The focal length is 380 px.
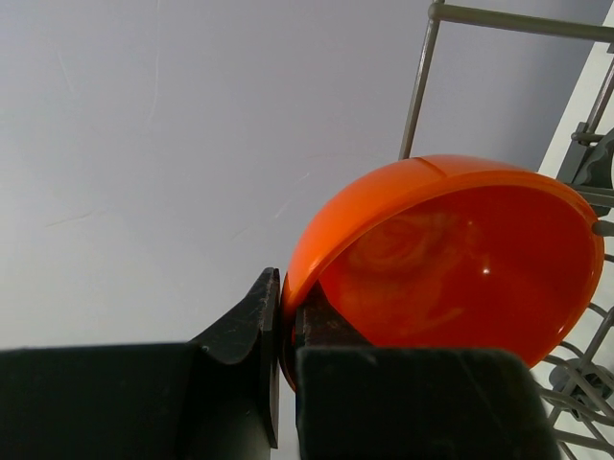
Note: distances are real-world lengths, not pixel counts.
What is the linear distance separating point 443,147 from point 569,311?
0.213 meters

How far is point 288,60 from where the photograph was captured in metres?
0.282

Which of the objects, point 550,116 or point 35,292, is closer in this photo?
point 550,116

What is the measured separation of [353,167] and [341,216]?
0.235 meters

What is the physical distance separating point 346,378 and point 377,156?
31.0 centimetres

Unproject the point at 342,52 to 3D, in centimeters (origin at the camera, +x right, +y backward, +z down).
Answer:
(2.4, -28.0, -13.7)

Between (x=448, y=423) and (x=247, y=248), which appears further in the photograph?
(x=247, y=248)

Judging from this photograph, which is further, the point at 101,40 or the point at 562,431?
the point at 101,40

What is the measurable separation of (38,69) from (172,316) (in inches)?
10.40

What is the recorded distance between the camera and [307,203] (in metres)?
0.350

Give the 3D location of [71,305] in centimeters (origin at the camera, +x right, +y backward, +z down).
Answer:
(-25.9, -40.4, 7.6)

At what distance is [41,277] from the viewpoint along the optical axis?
0.382 metres

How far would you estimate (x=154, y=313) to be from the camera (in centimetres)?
41.8

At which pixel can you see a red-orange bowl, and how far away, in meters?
(450, 269), 0.168 meters

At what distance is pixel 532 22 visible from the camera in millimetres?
139

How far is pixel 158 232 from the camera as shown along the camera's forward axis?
361 millimetres

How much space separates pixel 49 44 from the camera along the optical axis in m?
0.271

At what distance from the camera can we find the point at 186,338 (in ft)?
1.451
